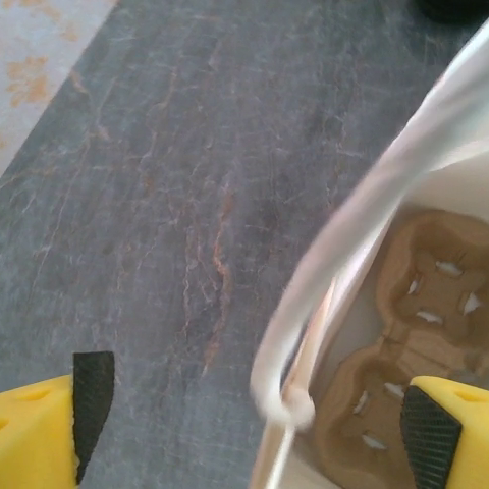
1. Advance the TCP 30 cm along its approach direction: would it remain short of the brown pulp cup carrier at [434, 326]? (Y/N)
N
2. The brown pulp cup carrier at [434, 326] sideways from the fingers: how far in centimetres?
14.5 cm to the right
